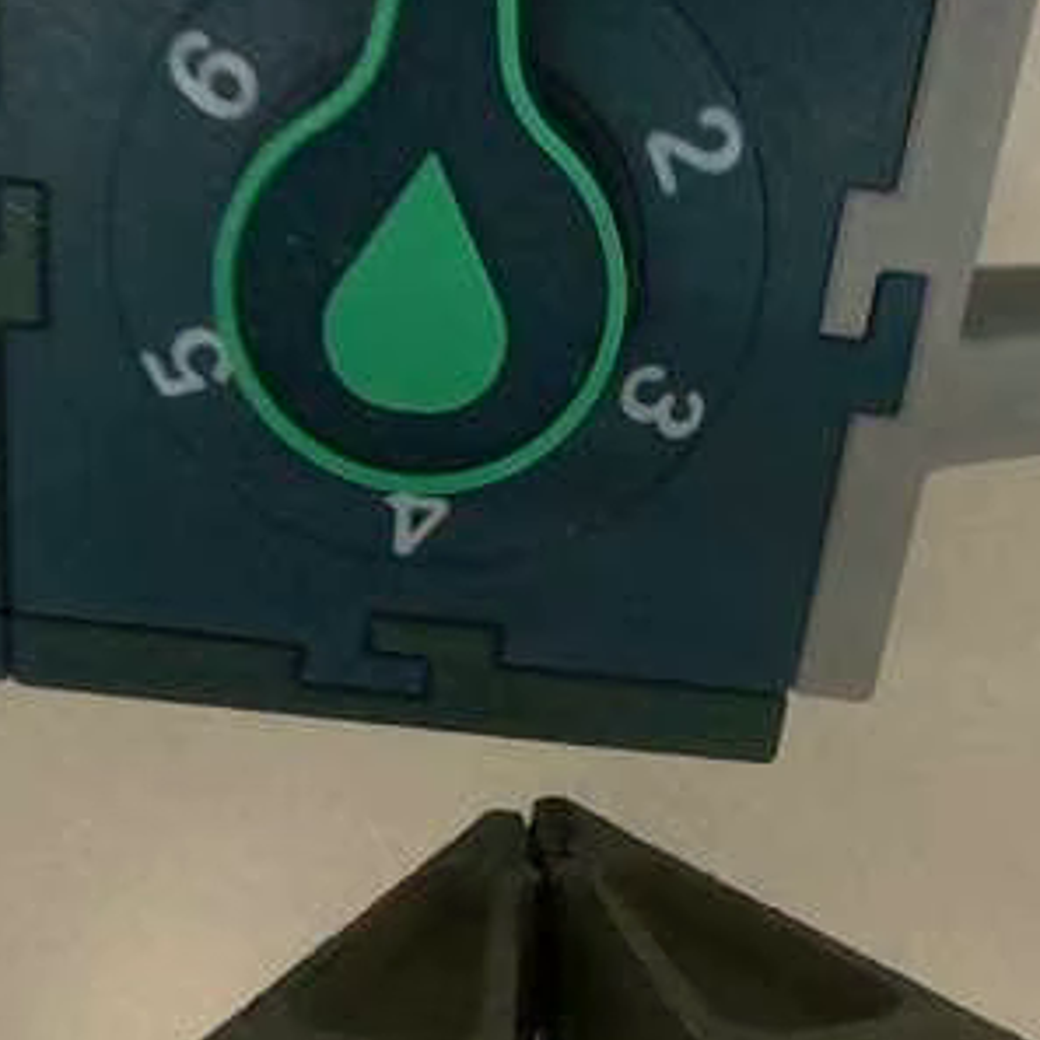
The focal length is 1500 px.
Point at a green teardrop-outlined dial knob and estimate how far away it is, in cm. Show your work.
Location: (418, 229)
Endpoints: (220, 220), (557, 126)
Size in the image = sqrt((557 - 220)^2 + (220 - 126)^2) = 350 px
Actual size: about 3.4 cm
Depth = focal length * actual size / size in the image = 1500 * 3.4 / 350 = 14.6 cm
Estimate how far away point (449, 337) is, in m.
0.152
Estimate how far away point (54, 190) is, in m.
0.165
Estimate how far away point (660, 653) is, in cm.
18.5
